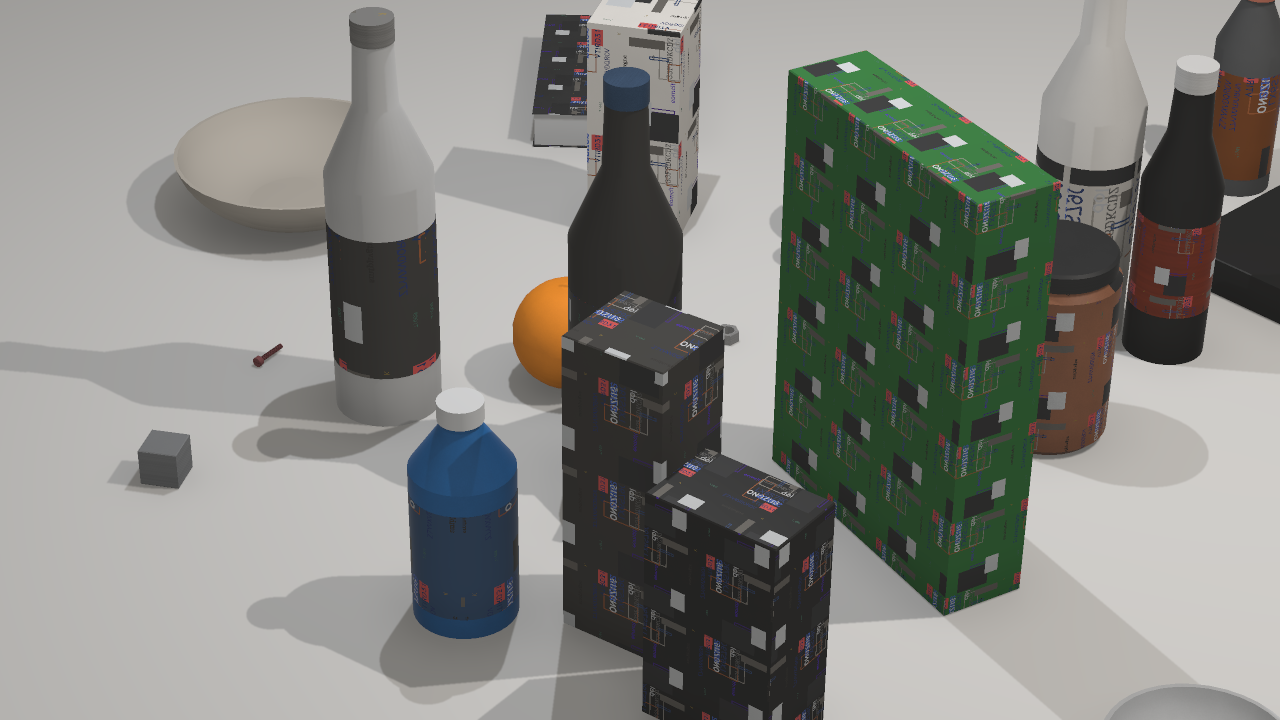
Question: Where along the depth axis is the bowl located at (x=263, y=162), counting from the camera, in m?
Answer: Around 2.27 m

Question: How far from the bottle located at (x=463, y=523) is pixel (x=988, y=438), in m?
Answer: Around 0.33 m

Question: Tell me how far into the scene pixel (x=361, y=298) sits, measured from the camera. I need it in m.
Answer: Around 1.90 m

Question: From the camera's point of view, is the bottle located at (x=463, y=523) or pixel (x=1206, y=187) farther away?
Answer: Pixel (x=1206, y=187)

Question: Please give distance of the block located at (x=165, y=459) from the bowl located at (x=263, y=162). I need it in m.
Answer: Around 0.46 m

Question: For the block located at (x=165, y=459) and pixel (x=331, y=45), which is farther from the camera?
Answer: Pixel (x=331, y=45)

